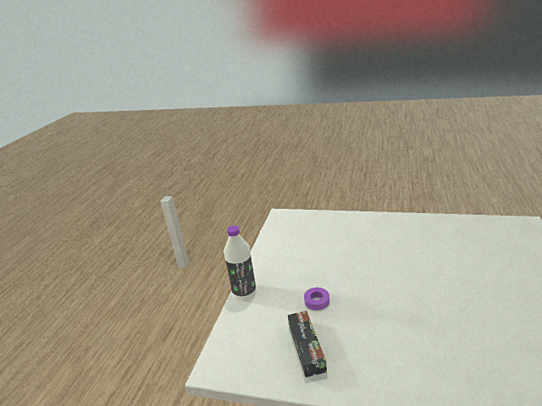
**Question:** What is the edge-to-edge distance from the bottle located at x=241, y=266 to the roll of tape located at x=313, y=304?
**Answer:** 13.5 cm.

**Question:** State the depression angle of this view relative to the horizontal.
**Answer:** 29°.

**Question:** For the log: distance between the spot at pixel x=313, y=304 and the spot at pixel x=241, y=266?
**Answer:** 20.3 cm.

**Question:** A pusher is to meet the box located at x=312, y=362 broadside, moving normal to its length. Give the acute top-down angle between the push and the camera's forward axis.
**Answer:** 79°.

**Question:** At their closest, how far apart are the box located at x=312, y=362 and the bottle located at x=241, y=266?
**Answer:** 14.6 cm.

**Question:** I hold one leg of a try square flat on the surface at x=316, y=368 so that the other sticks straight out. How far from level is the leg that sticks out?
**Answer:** 0°.

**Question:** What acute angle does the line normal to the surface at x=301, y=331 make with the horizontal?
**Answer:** 90°.

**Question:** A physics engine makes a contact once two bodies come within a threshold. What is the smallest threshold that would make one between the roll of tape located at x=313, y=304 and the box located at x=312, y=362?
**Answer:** 4.2 cm.

